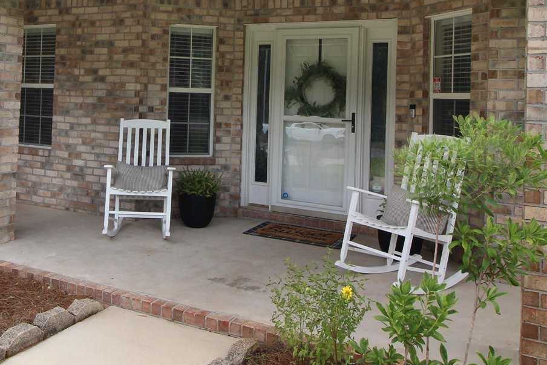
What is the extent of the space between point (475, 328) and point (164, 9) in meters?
4.02

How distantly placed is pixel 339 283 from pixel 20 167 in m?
4.74

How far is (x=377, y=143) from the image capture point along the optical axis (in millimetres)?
5733

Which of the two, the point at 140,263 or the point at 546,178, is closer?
the point at 546,178

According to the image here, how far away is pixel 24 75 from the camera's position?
20.4 ft

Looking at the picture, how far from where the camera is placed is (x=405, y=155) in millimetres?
2241

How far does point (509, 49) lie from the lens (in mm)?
3991

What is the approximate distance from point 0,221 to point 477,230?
3992 millimetres

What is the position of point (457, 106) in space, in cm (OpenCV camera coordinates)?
(151, -67, 492)

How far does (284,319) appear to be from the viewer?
3.15 metres

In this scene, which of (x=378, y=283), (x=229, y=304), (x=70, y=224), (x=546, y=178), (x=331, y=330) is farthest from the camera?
(x=70, y=224)

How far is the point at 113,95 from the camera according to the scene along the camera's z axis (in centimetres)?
573

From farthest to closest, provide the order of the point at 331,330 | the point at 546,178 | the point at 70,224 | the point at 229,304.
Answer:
the point at 70,224 > the point at 229,304 > the point at 331,330 > the point at 546,178

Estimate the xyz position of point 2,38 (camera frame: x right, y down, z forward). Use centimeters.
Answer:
(-230, -121, 428)

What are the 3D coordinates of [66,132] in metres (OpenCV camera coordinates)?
(-2.33, -0.56, 5.95)

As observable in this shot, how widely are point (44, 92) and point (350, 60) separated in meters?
3.52

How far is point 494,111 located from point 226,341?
242 centimetres

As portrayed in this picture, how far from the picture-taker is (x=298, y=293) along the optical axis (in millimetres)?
3000

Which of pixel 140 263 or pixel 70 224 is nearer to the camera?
pixel 140 263

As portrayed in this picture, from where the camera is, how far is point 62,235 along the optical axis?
16.5ft

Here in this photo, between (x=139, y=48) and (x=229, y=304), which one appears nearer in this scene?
(x=229, y=304)

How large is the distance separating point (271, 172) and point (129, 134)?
1612 millimetres

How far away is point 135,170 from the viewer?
5.22 metres
